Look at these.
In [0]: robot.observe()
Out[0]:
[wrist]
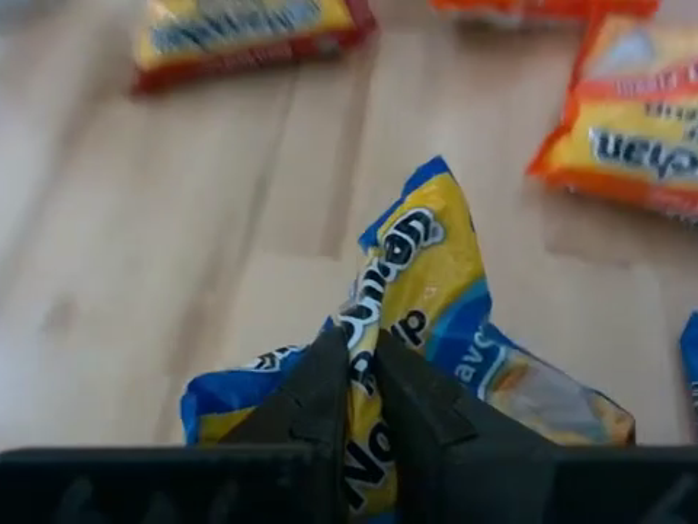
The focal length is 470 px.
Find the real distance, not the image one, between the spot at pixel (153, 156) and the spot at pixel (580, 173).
0.208 metres
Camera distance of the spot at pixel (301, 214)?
0.224 metres
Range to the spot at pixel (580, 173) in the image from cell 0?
0.202 metres
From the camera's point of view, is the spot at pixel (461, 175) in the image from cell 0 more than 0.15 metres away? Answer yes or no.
yes
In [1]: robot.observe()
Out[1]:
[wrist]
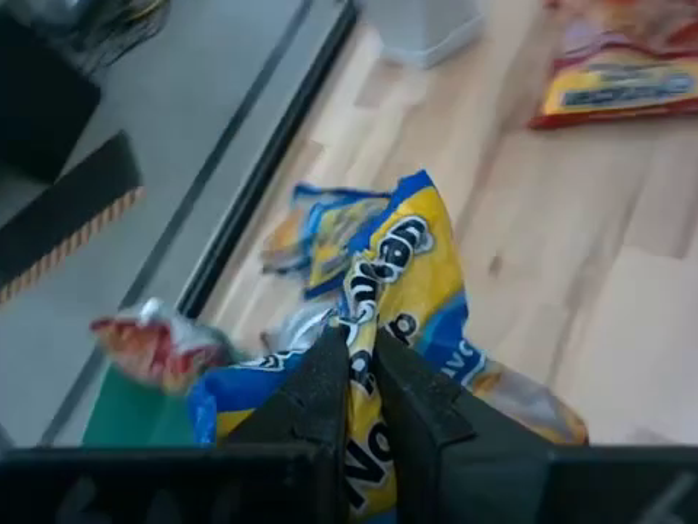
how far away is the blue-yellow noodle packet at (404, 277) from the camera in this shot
0.115 metres
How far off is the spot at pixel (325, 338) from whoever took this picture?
0.099 metres
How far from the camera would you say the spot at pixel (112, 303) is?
1.746 metres
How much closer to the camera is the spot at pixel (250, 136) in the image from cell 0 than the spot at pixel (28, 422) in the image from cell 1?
1.406 metres
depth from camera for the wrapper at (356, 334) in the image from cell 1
0.100 metres
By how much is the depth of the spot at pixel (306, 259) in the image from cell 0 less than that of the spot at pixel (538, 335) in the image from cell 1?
0.172 metres
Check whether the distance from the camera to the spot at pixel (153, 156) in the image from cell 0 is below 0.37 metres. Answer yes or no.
yes
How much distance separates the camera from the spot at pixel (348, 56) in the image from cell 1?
0.589 metres
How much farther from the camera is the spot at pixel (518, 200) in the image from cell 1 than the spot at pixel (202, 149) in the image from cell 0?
0.188 metres
